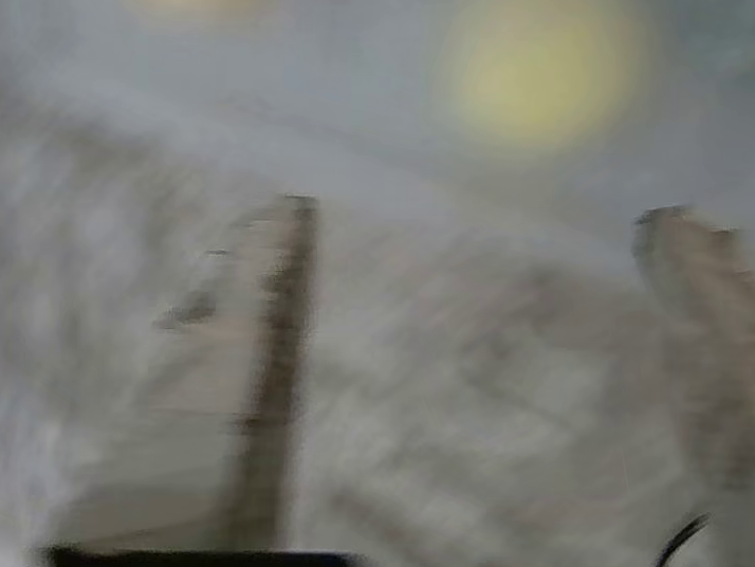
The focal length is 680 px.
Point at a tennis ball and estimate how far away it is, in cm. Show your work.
Location: (539, 56)
Edge pixels: (452, 33), (641, 71)
Apparent size = √((641 − 452)² + (71 − 33)²) = 193 px
Physical size ≈ 7.3 cm
Distance from the camera = focal length × physical size ÷ apparent size = 680 × 7.3 ÷ 193 = 25.7 cm
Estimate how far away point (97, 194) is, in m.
0.353
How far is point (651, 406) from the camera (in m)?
0.337
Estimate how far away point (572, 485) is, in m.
0.380
